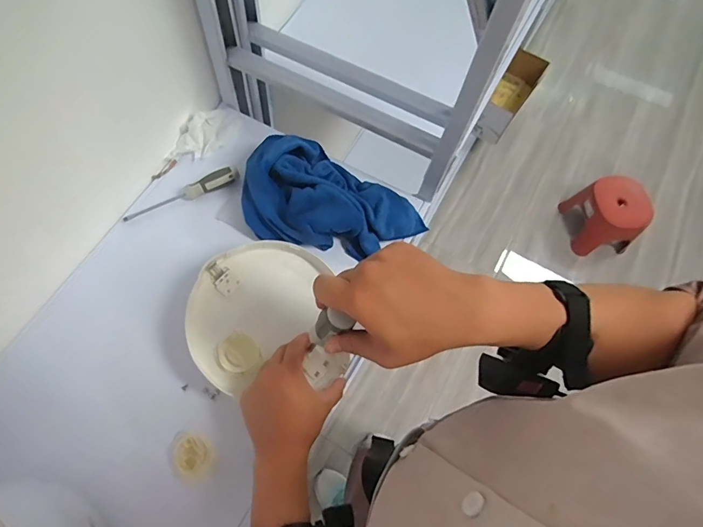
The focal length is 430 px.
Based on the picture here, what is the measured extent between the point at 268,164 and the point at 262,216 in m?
0.075

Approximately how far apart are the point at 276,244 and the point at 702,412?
1.515 ft

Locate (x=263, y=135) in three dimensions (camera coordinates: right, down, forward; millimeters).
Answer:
(-156, -226, 750)

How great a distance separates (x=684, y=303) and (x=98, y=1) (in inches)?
28.82

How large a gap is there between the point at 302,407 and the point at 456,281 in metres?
0.226

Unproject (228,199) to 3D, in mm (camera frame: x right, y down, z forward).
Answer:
(-194, -101, 667)

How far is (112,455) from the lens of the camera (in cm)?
61.9

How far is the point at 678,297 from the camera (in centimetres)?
39.2

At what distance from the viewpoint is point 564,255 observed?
194.2cm

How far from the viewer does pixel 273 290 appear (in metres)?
0.590

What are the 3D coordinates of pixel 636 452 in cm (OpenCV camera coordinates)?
(14.9, 10.0, 24.1)

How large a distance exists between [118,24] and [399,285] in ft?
1.786

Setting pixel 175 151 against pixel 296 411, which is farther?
pixel 175 151

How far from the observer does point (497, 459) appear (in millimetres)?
309

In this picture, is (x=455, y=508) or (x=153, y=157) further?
(x=153, y=157)

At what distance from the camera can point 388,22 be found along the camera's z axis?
2.008 feet

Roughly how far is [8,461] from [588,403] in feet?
2.160

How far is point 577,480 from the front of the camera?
0.246 metres

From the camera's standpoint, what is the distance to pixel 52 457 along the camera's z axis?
1.839ft

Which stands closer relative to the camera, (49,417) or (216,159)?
(49,417)

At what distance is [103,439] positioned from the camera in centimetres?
62.3

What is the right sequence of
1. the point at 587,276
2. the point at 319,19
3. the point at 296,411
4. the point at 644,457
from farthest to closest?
the point at 587,276
the point at 319,19
the point at 296,411
the point at 644,457

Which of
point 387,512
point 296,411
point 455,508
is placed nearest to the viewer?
point 455,508
